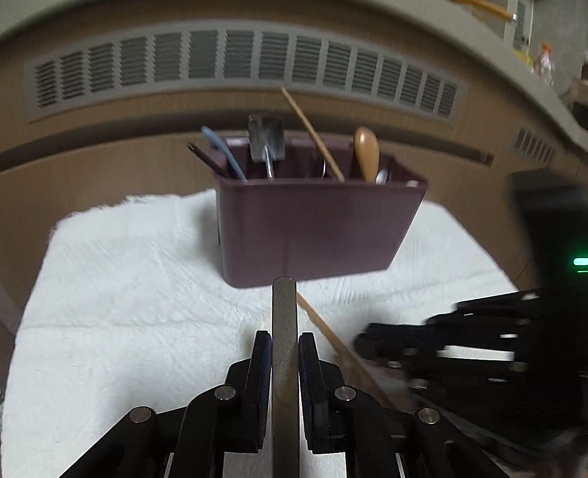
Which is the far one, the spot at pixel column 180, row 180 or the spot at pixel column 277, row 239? the spot at pixel column 180, row 180
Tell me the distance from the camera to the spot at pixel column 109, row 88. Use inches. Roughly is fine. ~8 in
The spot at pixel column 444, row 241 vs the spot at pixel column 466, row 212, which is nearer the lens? the spot at pixel column 444, row 241
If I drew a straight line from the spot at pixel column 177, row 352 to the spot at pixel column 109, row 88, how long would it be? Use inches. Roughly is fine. ~11 in
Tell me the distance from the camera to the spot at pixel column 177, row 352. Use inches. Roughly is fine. ~7 in
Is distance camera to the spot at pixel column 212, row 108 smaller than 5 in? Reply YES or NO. NO
